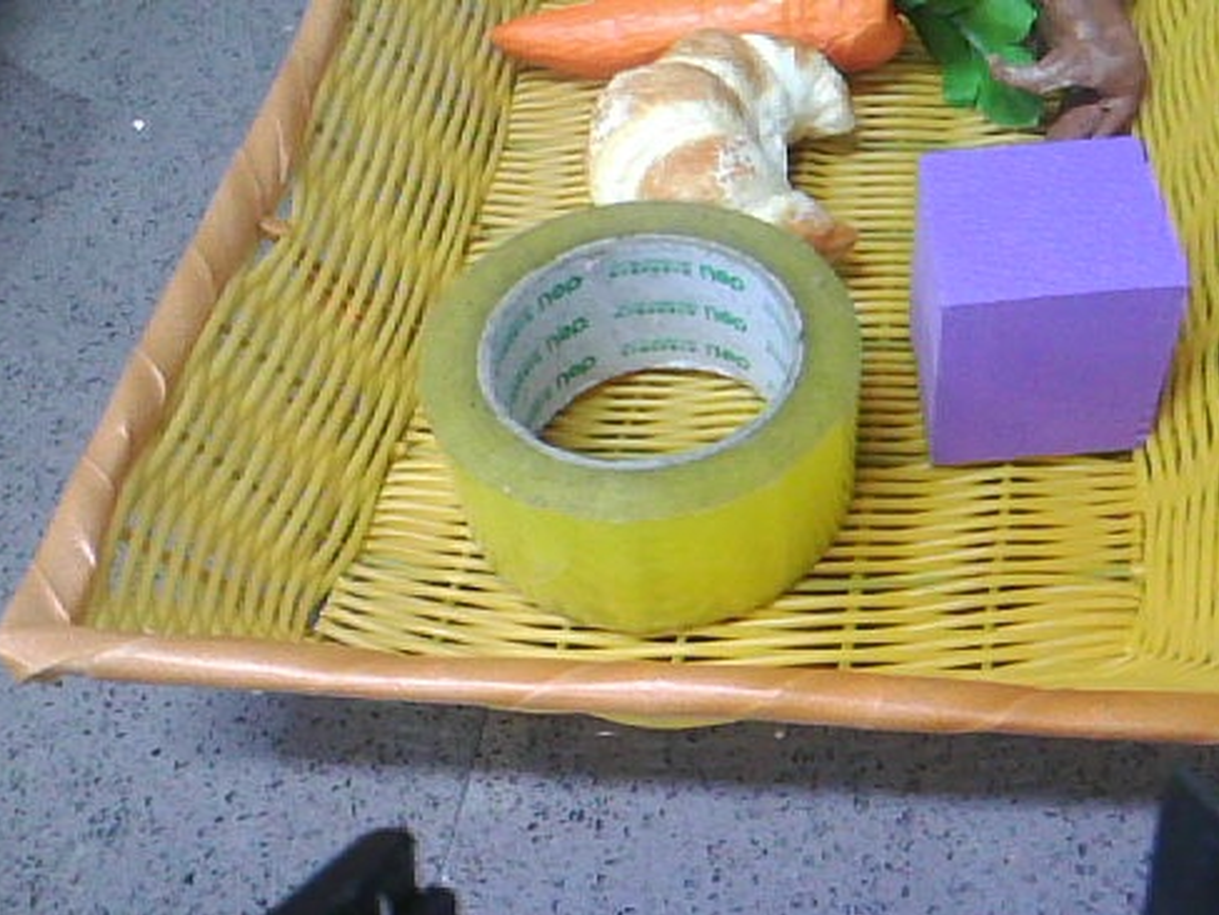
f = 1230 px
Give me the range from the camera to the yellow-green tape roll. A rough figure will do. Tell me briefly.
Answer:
The yellow-green tape roll sits about 284 mm away.
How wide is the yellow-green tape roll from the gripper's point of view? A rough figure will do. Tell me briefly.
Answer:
About 102 mm.
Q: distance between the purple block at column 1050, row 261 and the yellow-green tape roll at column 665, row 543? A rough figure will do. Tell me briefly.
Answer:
Approximately 118 mm.
